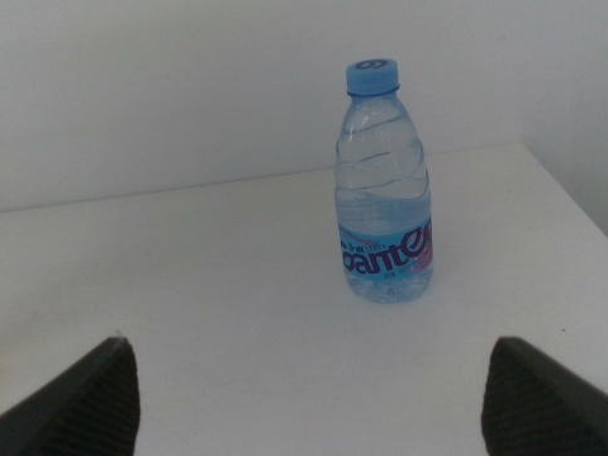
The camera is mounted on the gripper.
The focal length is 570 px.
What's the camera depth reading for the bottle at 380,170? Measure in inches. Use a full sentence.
The camera sees the bottle at 380,170 at a depth of 14.3 inches.
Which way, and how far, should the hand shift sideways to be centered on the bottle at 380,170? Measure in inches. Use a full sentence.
To line the gripper up with the bottle at 380,170, it needs to move 2.2 inches right.
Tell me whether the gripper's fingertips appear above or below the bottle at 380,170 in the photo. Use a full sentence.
The gripper's fingertips appear below the bottle at 380,170 in the photo.
